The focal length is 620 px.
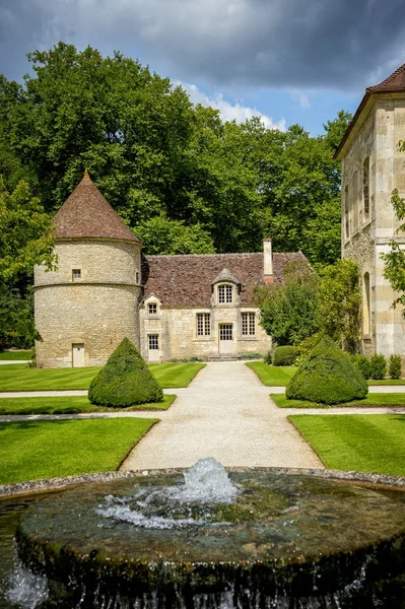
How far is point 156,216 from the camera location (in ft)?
134

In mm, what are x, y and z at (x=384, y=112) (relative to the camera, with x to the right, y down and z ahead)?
(6204, -6568, 21203)

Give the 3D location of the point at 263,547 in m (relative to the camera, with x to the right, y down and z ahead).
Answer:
(0.46, 1.83, 4.68)

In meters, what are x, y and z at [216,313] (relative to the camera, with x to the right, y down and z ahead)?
(0.86, 0.52, 37.59)

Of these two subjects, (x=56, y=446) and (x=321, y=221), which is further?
(x=321, y=221)

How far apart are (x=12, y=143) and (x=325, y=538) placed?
1622 inches

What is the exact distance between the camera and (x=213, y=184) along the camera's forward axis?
4325 centimetres

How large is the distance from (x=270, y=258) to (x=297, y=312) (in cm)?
925

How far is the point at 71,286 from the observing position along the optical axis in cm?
3409

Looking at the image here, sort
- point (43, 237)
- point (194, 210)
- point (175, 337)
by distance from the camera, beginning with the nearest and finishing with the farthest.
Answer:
point (43, 237), point (175, 337), point (194, 210)

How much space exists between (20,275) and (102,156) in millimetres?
12117

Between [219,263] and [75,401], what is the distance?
23.8 metres

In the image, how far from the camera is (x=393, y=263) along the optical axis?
12.9 metres

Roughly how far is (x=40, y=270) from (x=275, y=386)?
63.5ft

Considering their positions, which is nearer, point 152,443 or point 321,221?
point 152,443

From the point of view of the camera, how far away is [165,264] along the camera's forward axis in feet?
131

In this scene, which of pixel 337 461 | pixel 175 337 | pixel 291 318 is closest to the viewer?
pixel 337 461

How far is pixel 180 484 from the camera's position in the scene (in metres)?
6.87

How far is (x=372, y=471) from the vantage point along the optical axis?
8656 millimetres

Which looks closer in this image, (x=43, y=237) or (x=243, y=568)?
(x=243, y=568)

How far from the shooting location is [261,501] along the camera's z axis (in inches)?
235

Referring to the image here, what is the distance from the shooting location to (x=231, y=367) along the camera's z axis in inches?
1168

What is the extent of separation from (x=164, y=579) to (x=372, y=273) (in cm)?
1883
